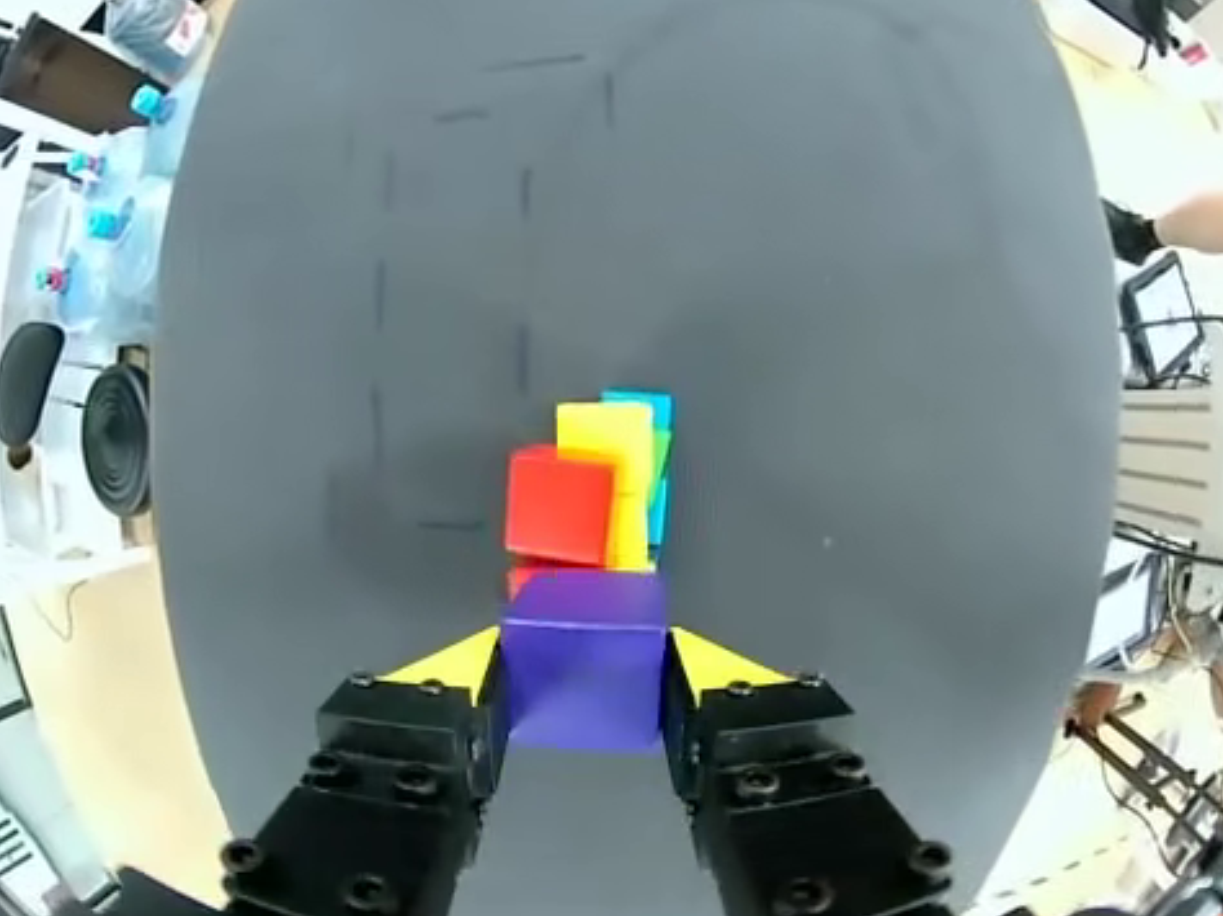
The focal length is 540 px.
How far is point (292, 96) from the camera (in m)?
0.293
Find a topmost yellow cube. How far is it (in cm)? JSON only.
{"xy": [599, 429], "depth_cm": 18.1}
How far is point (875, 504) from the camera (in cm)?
25.0
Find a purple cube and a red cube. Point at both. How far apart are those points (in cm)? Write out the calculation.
Purple cube: at (584, 638), depth ≈ 9.1 cm
Red cube: at (561, 496), depth ≈ 15.4 cm
Offset across the image ≈ 1.9 cm
Depth offset = 15.4 − 9.1 = 6.3 cm
Total distance = √(offset across the image² + depth offset²) = √(1.9² + 6.3²) = 6.6 cm
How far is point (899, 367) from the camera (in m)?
0.246
